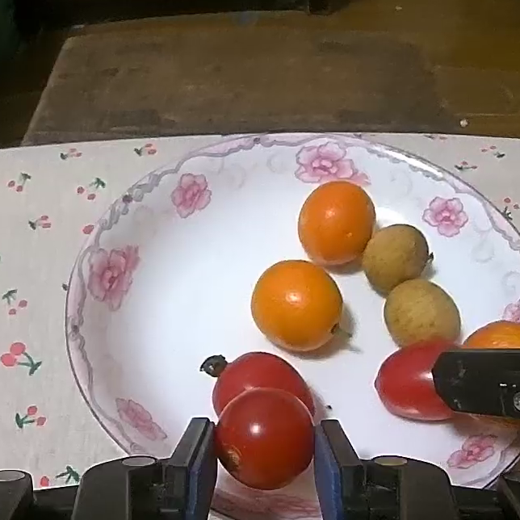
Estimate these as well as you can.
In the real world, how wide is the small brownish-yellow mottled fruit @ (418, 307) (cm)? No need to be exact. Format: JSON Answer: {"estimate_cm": 3}
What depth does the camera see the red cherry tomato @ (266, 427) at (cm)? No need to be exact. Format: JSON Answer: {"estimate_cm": 15}
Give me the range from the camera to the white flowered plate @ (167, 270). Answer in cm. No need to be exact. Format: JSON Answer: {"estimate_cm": 25}
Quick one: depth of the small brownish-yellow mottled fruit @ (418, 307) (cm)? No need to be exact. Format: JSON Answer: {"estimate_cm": 22}
